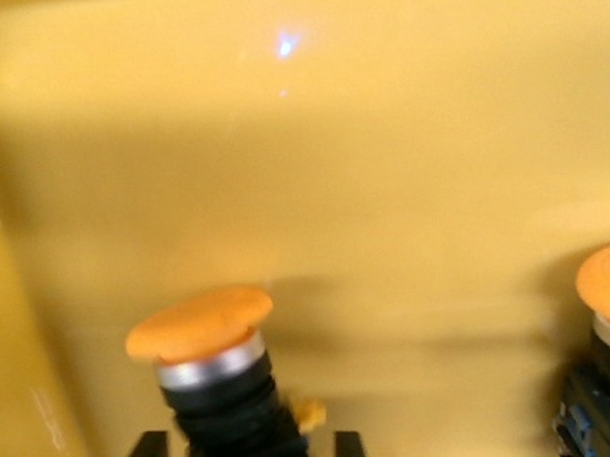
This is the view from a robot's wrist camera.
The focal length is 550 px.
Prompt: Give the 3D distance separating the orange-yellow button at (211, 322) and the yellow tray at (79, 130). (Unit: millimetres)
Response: ~60mm

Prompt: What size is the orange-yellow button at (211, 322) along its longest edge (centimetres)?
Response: ~4.0cm

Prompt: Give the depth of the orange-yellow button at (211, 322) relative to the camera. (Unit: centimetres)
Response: ~14.4cm

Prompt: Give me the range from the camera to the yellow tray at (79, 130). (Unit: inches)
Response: ~5.6in

